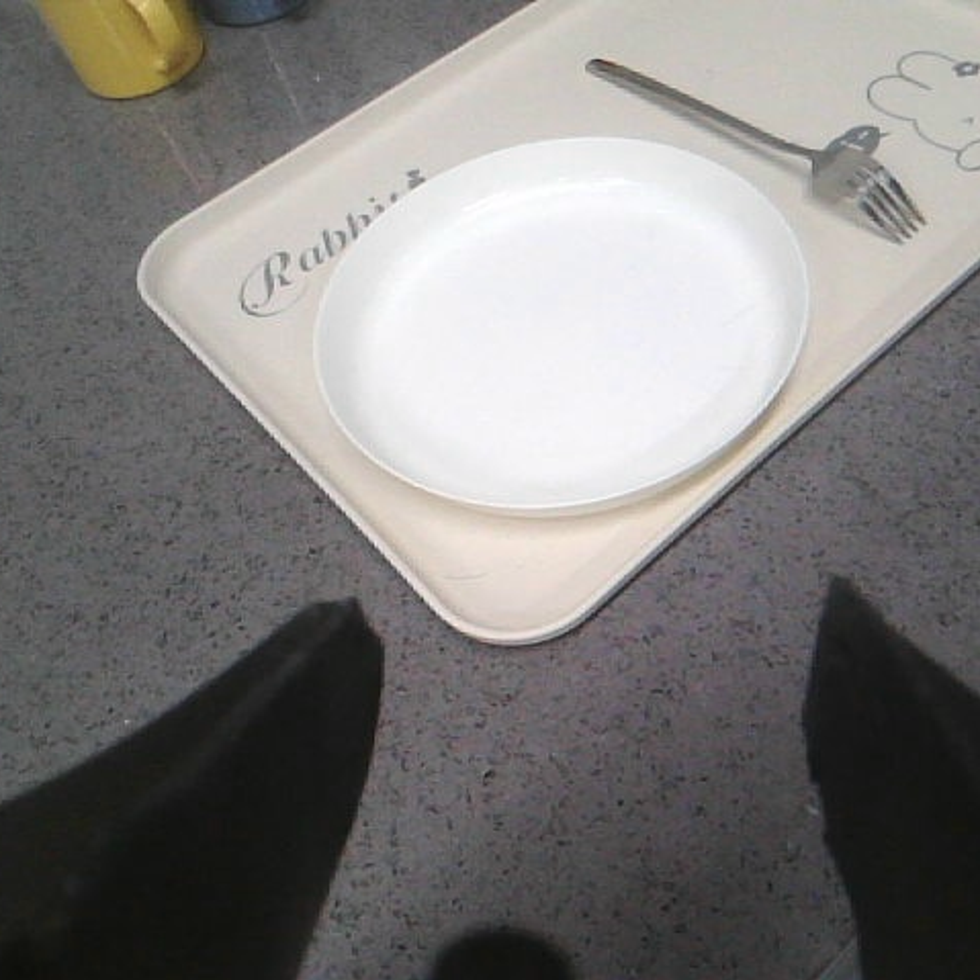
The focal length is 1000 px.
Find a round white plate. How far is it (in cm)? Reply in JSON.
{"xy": [575, 316], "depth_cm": 38.7}
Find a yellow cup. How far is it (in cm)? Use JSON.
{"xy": [129, 50], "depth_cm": 50.1}
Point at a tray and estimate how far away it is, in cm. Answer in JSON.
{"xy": [811, 70], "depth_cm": 46.3}
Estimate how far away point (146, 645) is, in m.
0.334
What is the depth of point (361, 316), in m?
0.391
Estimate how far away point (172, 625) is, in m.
0.337
